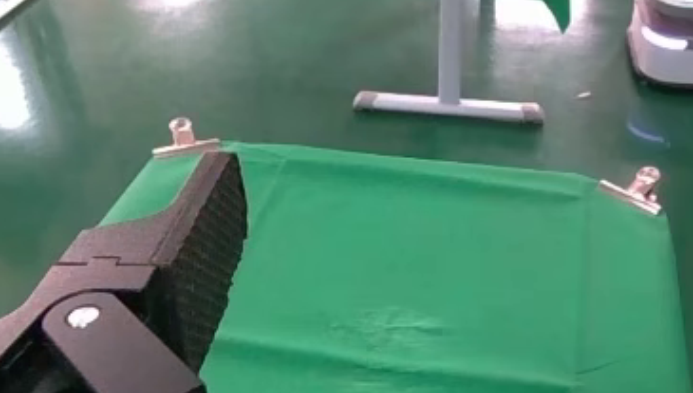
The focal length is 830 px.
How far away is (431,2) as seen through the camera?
9.513 ft

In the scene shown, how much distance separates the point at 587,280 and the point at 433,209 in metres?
0.184

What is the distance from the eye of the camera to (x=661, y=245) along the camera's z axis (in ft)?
2.716

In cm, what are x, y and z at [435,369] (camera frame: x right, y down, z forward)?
(7.9, 14.8, 71.7)

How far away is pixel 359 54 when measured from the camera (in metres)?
2.607

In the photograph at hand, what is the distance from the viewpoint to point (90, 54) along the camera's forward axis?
265.0 centimetres

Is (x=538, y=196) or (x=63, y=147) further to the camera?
(x=63, y=147)

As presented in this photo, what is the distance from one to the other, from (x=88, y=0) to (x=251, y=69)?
0.791 m

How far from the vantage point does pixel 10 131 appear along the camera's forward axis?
2315mm

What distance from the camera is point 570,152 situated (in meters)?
2.138

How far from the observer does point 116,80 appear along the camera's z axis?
8.261 feet

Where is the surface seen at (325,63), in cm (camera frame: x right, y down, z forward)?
(-5.8, -41.3, 256.8)

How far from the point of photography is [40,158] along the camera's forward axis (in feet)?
7.268

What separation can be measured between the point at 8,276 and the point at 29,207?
23.6 cm

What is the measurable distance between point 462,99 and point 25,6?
1.606 metres

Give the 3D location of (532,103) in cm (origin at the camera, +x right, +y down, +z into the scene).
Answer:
(52.8, -26.3, 228.1)

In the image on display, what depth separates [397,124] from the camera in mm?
2281

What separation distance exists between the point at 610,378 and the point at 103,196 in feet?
5.269

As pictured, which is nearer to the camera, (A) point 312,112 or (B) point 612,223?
(B) point 612,223

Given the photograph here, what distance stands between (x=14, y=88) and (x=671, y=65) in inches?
75.14

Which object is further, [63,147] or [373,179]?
[63,147]
